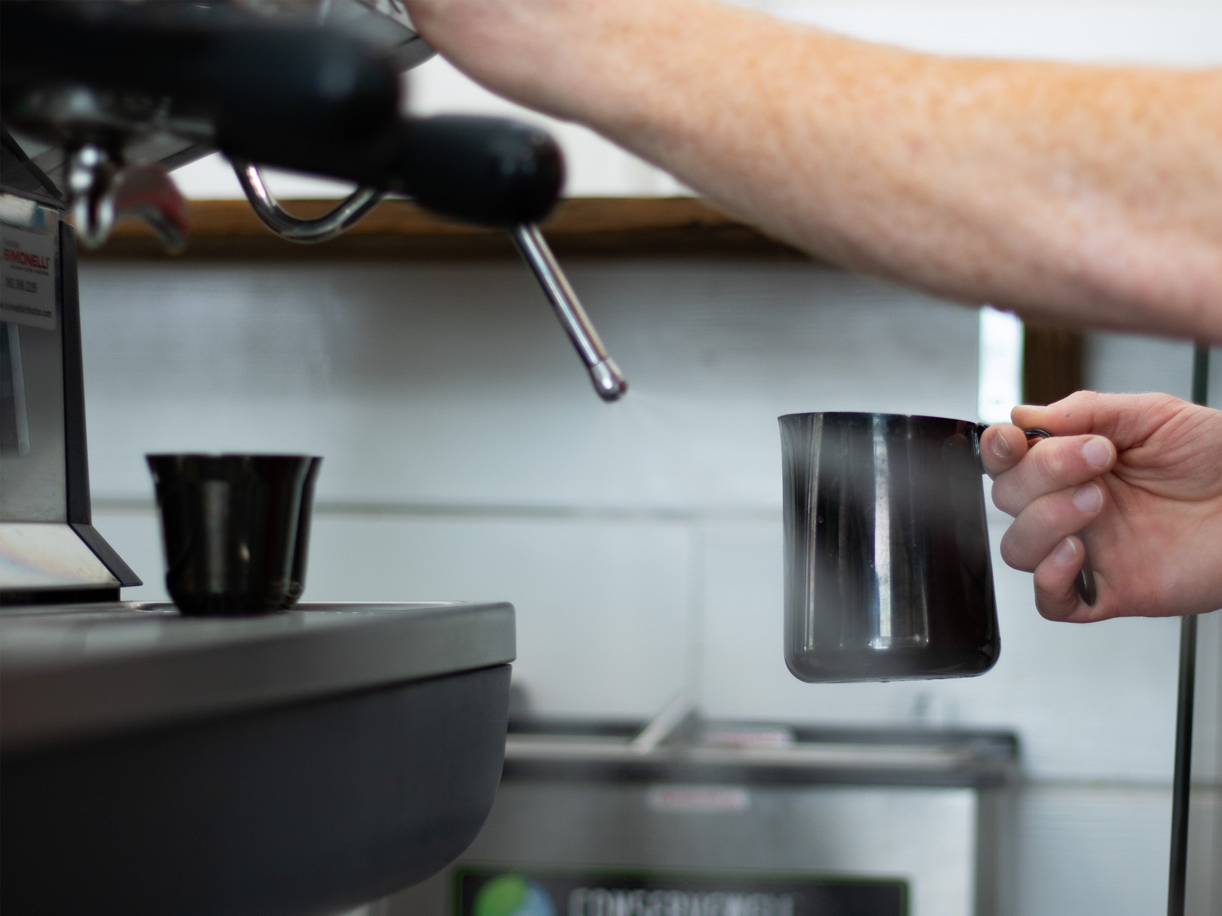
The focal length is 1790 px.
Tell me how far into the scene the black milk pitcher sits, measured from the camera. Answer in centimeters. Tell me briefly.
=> Around 76.0cm.
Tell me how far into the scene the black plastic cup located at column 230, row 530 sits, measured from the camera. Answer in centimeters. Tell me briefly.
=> Around 68.1cm.
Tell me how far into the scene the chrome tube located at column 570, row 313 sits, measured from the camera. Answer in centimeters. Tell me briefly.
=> Around 72.9cm.
